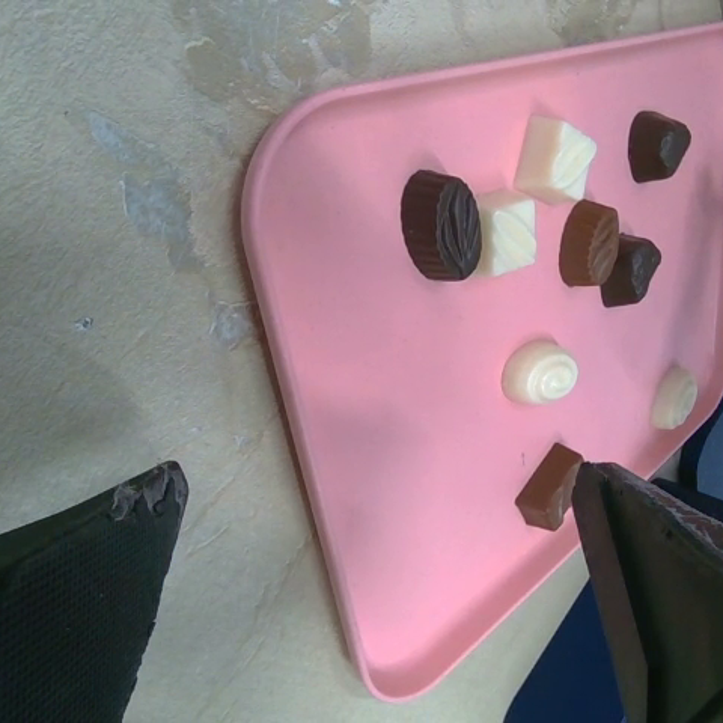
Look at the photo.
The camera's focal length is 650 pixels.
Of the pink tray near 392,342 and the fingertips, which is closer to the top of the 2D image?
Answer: the pink tray near 392,342
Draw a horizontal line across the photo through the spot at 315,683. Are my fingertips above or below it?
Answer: above
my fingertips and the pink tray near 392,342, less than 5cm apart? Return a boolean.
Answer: false
